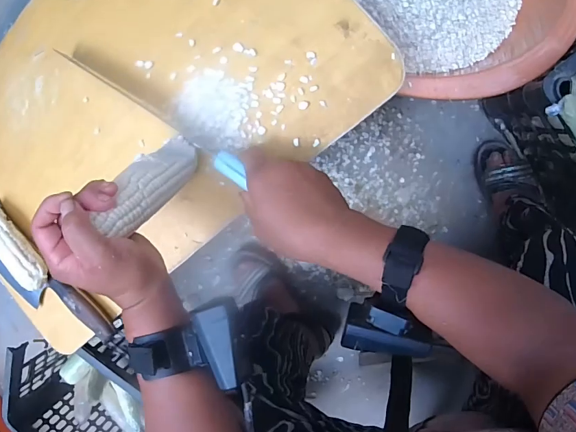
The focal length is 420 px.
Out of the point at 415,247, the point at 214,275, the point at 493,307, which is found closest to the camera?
the point at 493,307

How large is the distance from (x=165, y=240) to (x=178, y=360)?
18.3cm

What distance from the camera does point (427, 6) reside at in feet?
1.623

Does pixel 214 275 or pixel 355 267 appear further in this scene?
pixel 214 275

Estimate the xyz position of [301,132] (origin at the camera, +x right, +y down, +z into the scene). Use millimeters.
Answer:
(14, -81, 404)

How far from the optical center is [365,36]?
0.376 meters

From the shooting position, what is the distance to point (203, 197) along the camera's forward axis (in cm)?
44.5

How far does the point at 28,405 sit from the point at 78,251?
2.202 feet

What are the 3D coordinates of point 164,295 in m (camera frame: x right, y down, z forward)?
(-0.096, 0.062, 0.315)

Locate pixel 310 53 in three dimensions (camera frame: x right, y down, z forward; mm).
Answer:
(25, -157, 387)

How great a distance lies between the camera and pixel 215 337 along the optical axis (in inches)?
11.87

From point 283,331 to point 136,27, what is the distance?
46.2 centimetres

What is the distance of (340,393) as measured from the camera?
2.570ft

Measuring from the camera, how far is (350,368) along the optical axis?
0.769m

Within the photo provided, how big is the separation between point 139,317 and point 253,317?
0.303m

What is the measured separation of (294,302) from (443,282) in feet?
1.605

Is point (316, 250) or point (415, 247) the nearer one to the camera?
point (415, 247)

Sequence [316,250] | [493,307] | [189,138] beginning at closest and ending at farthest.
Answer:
[493,307]
[316,250]
[189,138]

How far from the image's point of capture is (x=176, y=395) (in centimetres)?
29.7

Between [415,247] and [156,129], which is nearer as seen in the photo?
[415,247]

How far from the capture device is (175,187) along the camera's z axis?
376 millimetres

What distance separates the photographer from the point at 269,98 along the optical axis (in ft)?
1.322

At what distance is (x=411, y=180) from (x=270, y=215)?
420mm
